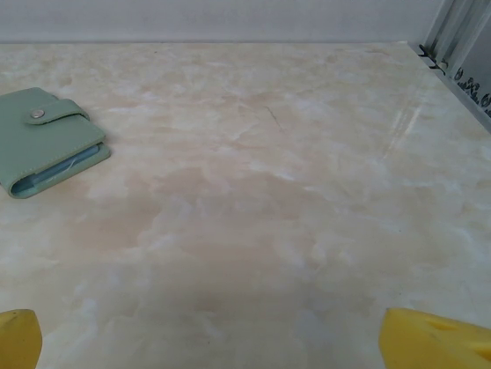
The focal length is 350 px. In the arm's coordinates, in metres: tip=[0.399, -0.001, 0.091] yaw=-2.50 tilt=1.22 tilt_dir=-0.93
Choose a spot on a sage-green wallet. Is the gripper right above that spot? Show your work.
Sage-green wallet: at (29, 139)
Where the gripper would land: below the image
Offset right in the image ≈ -0.129 m
Offset up in the image ≈ 0.161 m
Image right, in the arm's axes = (cos(yaw), sin(yaw)) = (cos(-2.50), sin(-2.50)) = (-0.801, -0.598)
Image up, in the arm's axes = (-sin(yaw), cos(yaw)) = (0.598, -0.801)
Move = offset right × image right + offset up × image up = -0.129 × (-0.801, -0.598) + 0.161 × (0.598, -0.801) = (0.200, -0.052) m
Target = tip + move = (0.399, -0.001) + (0.200, -0.052) = (0.599, -0.053) m
Length of the move = √(0.200² + (-0.052)²) = 0.207 m
Lined up (within 0.02 m)? 0.207 ≥ 0.02, so no
